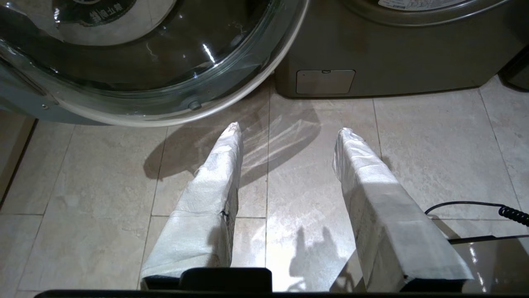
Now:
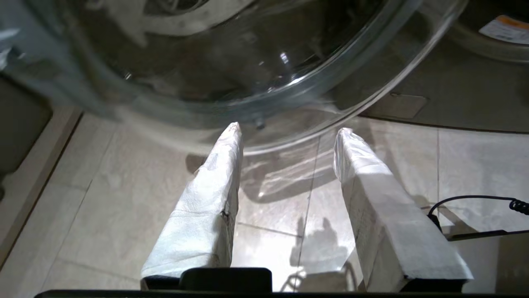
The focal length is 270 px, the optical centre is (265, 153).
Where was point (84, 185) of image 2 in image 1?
[39, 210]
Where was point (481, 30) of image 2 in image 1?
[379, 3]
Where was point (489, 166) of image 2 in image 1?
[420, 124]
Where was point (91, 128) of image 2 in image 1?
[41, 152]
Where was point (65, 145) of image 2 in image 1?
[13, 174]
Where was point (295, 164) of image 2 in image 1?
[250, 152]
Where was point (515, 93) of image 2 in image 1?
[423, 55]
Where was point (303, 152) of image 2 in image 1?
[255, 140]
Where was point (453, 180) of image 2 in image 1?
[392, 142]
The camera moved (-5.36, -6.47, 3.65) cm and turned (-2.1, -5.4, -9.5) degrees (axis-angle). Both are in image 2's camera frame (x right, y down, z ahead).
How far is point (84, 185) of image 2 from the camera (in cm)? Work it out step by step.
In image 1: (39, 210)
Lens distortion: small
With the camera's turn undone = (39, 210) rotated by (2.1, 5.4, 9.5) degrees = (75, 163)
Disparity in y = 163 − 185 = -22 px
Pixels from centre = 163 − 153 = 10 px
Depth = (focal length × move down − pixels from centre × move ahead) ÷ disparity = (270 × (-6.47) − 10 × 3.65) ÷ (-22) = (-1746.9 − 36.5) ÷ (-22) = -1783.4 ÷ (-22) = 81.1 cm
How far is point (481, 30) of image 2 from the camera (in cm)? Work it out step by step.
In image 1: (379, 3)
Lens distortion: small
With the camera's turn undone = (379, 3) rotated by (2.1, 5.4, 9.5) degrees = (439, 6)
Disparity in x = 439 − 481 = -42 px
Pixels from centre = 439 − 265 = 174 px
Depth = (focal length × move right − pixels from centre × move ahead) ÷ disparity = (270 × (-5.36) − 174 × 3.65) ÷ (-42) = (-1447.2 − 635.1) ÷ (-42) = -2082.3 ÷ (-42) = 49.6 cm
